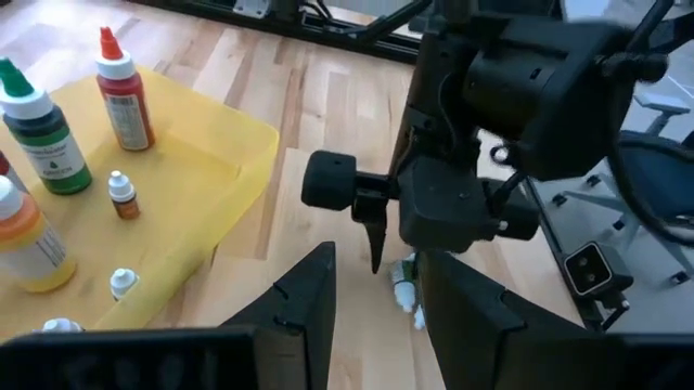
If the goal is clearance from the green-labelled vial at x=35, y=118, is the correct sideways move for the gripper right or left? right
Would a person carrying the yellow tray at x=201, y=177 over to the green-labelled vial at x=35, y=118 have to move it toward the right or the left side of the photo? left
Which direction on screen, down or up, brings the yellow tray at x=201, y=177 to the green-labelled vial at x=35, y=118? up
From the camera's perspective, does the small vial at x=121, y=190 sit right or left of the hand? left
